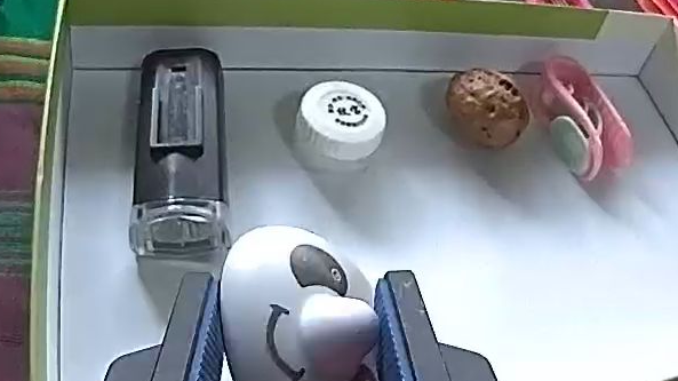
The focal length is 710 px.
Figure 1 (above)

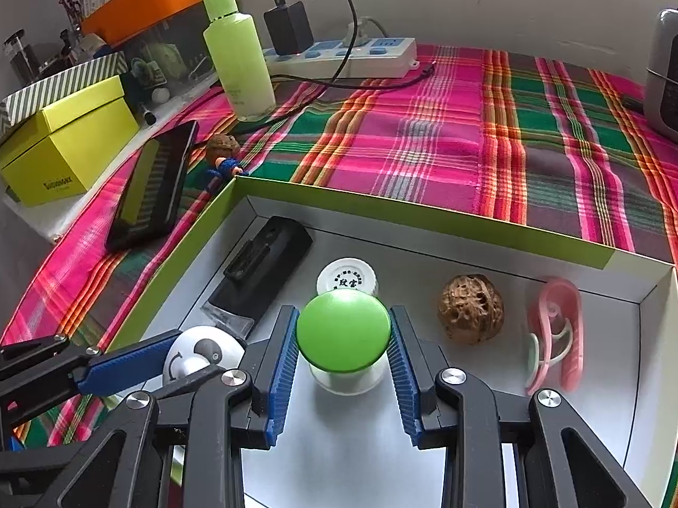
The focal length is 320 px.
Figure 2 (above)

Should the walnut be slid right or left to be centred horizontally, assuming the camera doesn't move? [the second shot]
left
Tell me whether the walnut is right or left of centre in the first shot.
right
